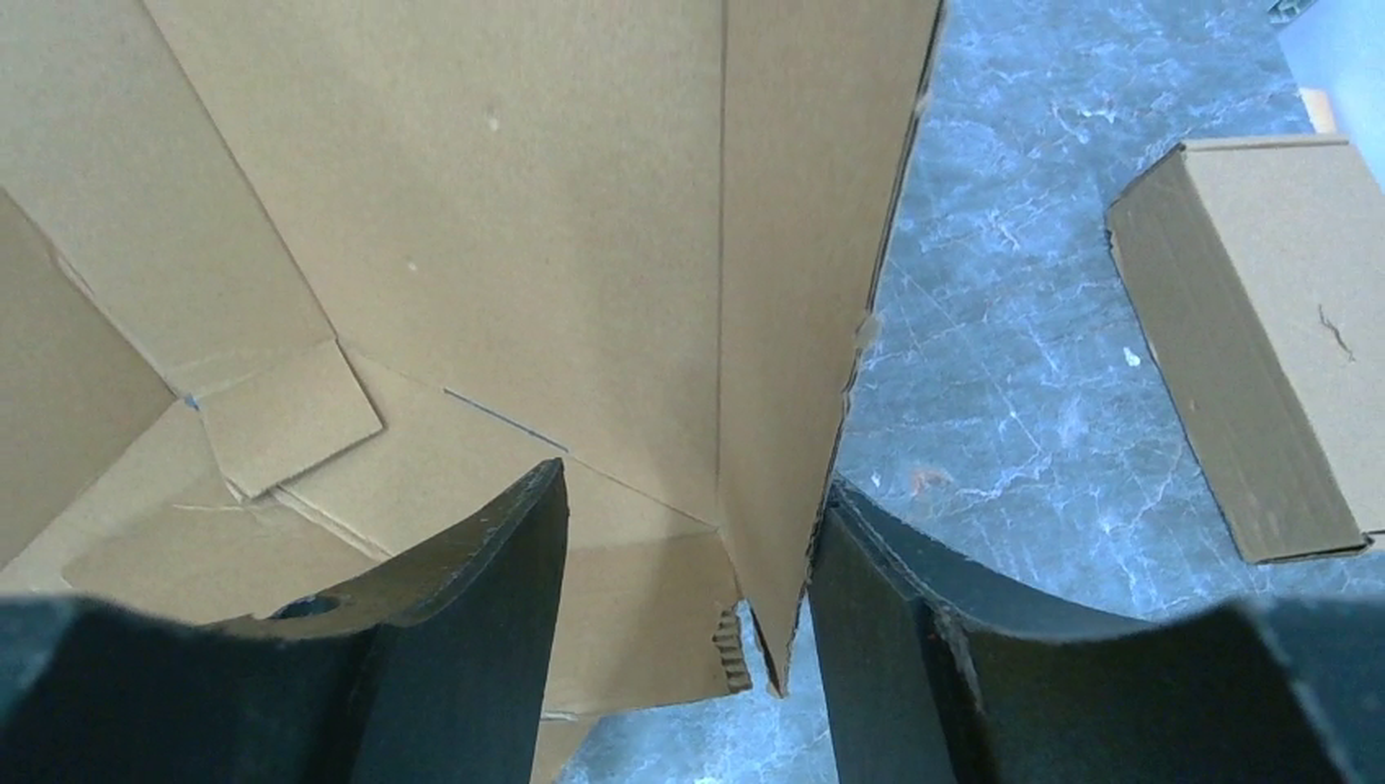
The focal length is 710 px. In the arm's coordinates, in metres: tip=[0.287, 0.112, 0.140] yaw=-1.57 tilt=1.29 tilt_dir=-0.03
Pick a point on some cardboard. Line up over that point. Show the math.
Cardboard: at (1248, 224)
Spot straight below the gripper: (658, 554)
Offset right in the image ~ 0.249 m
Offset up in the image ~ 0.141 m
Image right, in the arm's axes = (cos(yaw), sin(yaw)) = (cos(-1.57), sin(-1.57)) = (0.001, -1.000)
Image up, in the arm's axes = (-sin(yaw), cos(yaw)) = (1.000, 0.001)
Move = offset right * image right + offset up * image up = 0.249 * (0.001, -1.000) + 0.141 * (1.000, 0.001) = (0.141, -0.249) m
New position = tip + move = (0.287, 0.112) + (0.141, -0.249) = (0.428, -0.137) m
Distance to move = sqrt(0.141**2 + (-0.249)**2) = 0.286 m
Lined up already (within 0.02 m)? 0.286 >= 0.02, so no
